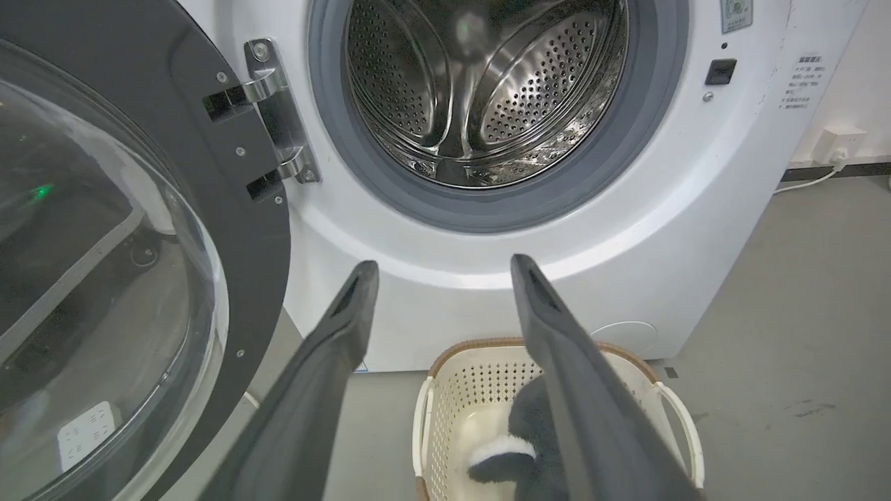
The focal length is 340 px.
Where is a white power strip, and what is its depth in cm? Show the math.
Pixel: (91, 426)
Edges: (73, 419), (95, 448)
Apparent size = sqrt((95 - 73)**2 + (448 - 419)**2) = 36 px
Actual size ~ 3.2 cm
Depth = focal length * actual size / apparent size = 340 * 3.2 / 36 = 30.2 cm
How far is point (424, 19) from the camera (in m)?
0.388
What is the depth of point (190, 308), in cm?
31.3
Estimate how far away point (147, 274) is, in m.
0.291
